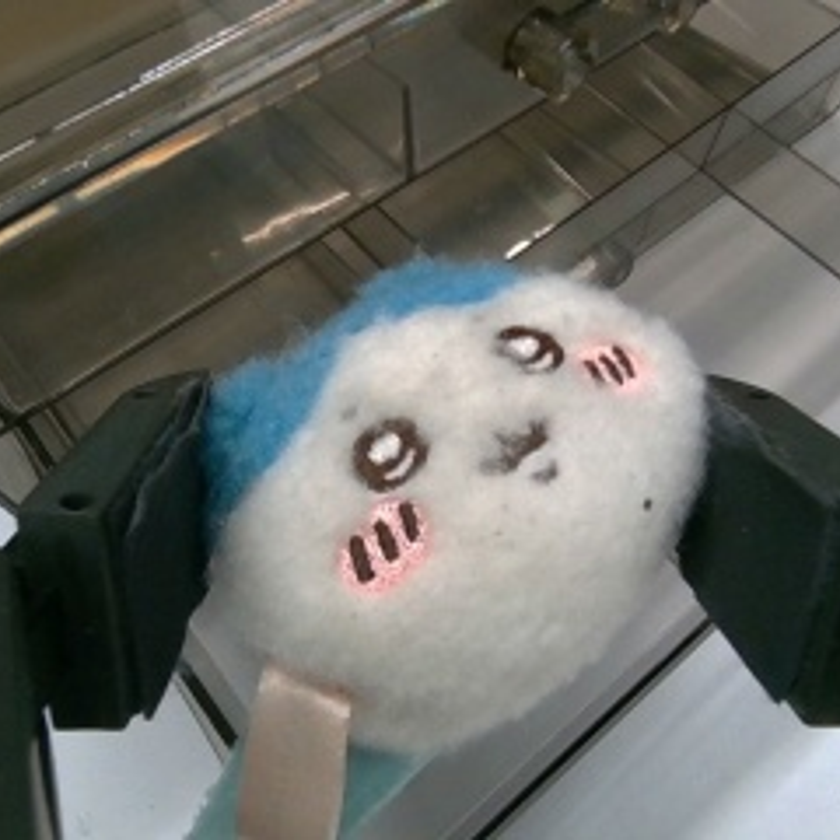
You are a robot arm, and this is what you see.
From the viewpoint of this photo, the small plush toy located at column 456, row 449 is 8 centimetres away.
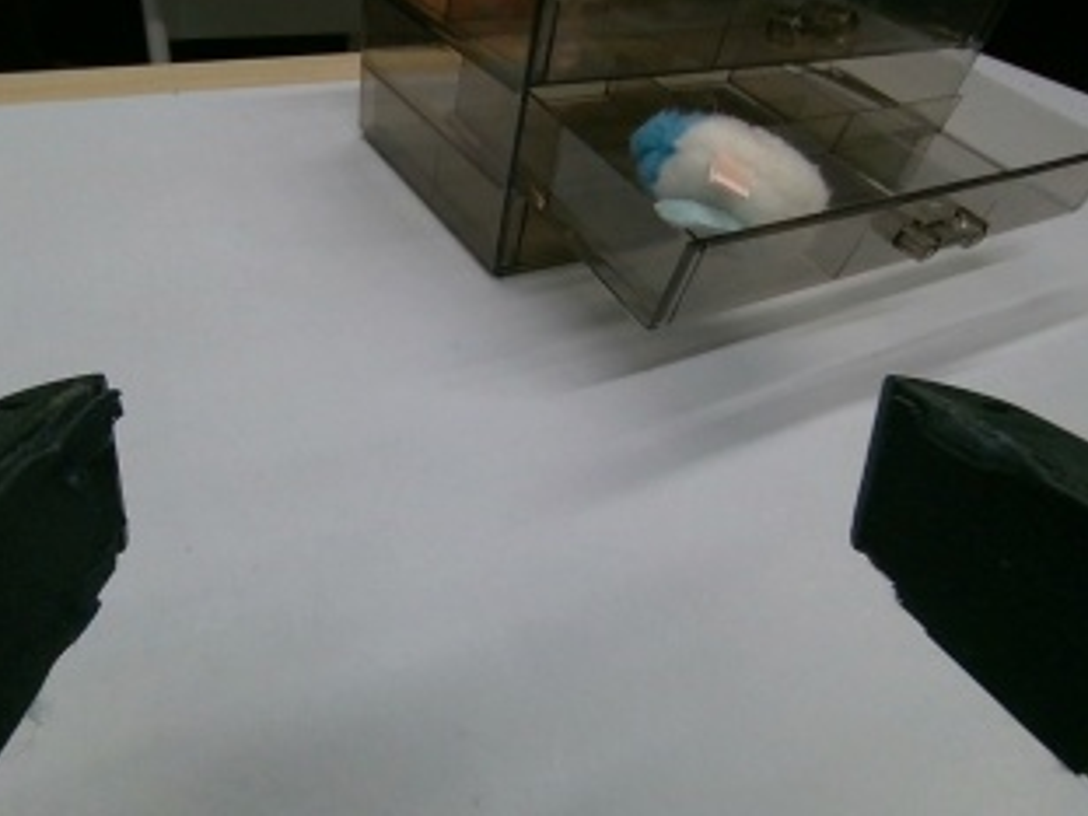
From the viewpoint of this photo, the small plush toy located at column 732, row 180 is 20 centimetres away.
